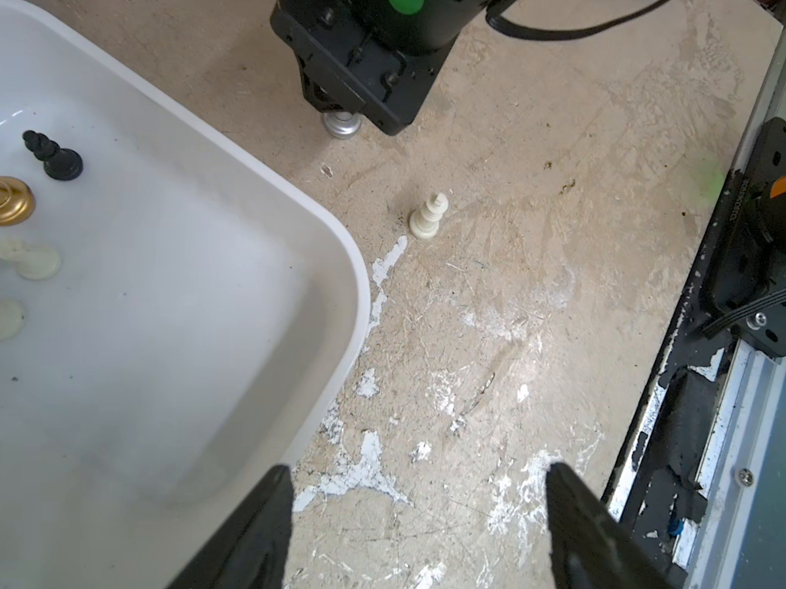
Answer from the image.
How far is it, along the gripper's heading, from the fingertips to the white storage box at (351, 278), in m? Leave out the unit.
0.105

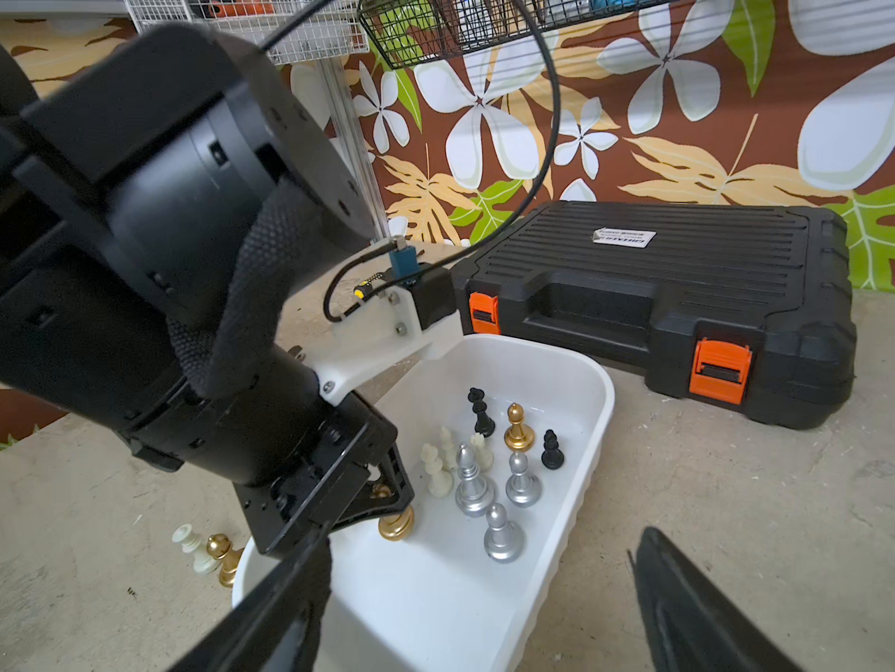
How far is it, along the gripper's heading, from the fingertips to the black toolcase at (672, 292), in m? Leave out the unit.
0.244

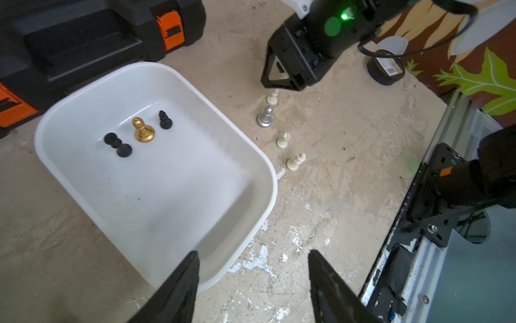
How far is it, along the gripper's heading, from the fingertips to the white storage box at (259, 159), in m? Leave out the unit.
0.139

